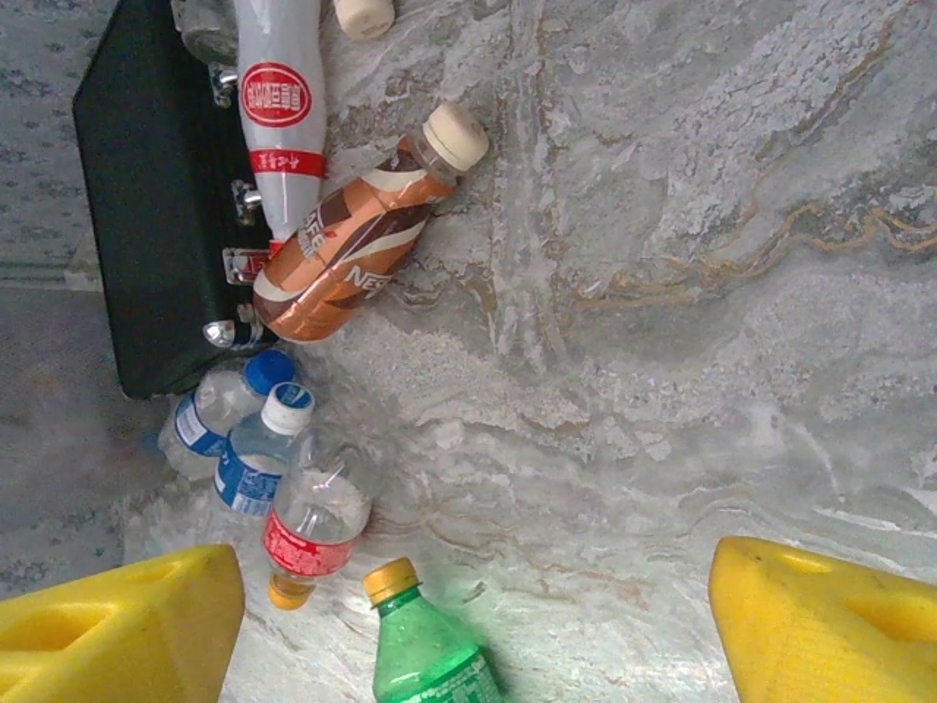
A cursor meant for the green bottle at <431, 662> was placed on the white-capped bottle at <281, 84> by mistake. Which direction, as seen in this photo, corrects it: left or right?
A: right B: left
A
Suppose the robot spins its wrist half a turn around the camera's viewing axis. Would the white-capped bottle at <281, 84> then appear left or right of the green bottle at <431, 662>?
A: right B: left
A
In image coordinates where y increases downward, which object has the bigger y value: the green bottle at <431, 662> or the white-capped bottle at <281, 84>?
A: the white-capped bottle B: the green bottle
B
